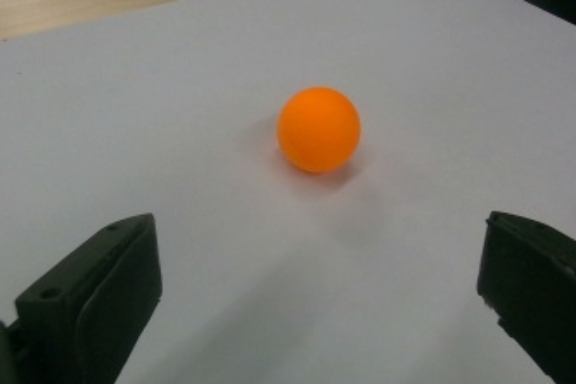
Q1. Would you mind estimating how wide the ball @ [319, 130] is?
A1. 3.8cm

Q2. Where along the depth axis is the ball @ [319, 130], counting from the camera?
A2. 16.6cm

